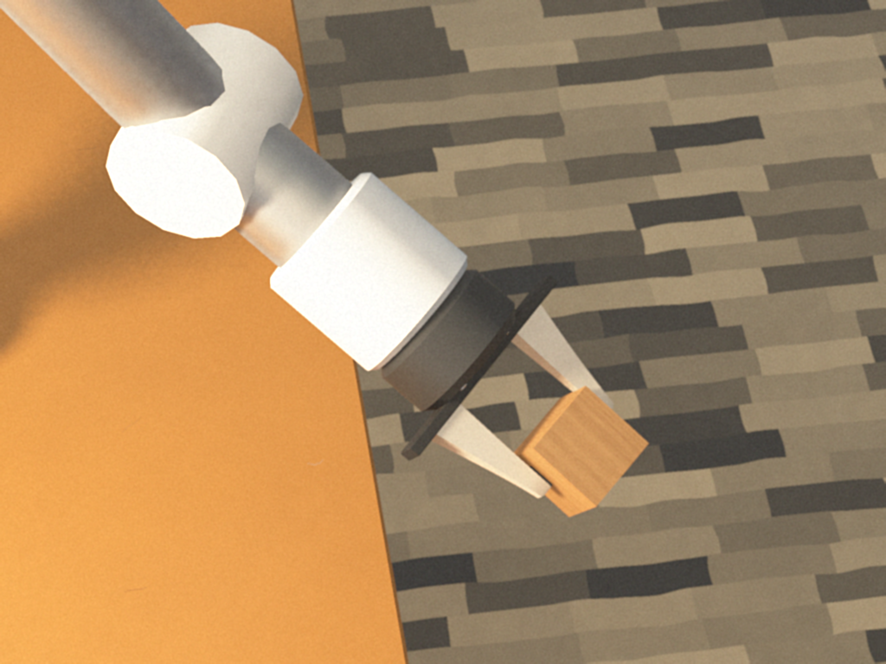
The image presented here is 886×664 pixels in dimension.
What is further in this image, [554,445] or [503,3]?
[503,3]

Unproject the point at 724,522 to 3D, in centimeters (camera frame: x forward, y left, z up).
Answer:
(266.2, -22.6, -15.3)

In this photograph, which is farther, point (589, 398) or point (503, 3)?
point (503, 3)

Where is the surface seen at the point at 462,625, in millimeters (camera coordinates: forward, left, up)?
(2593, -15, -230)

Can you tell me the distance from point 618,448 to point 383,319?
0.132 metres

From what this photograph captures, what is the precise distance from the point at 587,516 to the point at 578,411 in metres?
1.078

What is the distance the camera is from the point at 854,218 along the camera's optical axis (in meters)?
2.876

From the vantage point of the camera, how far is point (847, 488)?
2.686m

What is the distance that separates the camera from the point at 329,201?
1.570 metres

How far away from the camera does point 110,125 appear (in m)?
1.869

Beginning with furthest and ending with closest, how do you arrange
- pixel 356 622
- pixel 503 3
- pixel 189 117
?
pixel 503 3, pixel 356 622, pixel 189 117

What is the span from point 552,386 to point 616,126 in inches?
11.97

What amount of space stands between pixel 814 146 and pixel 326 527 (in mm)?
1325

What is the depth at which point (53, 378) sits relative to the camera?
1.751 meters

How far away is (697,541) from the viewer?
8.691 ft

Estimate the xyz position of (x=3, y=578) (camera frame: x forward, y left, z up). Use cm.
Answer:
(166.7, 22.1, -12.4)

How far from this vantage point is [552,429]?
1587mm

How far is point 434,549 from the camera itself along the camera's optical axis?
8.662 feet

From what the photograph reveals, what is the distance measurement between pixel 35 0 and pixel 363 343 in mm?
230

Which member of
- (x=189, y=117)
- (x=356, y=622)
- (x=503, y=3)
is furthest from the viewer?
(x=503, y=3)

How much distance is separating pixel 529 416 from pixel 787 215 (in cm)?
32.1

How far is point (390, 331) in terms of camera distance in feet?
5.139
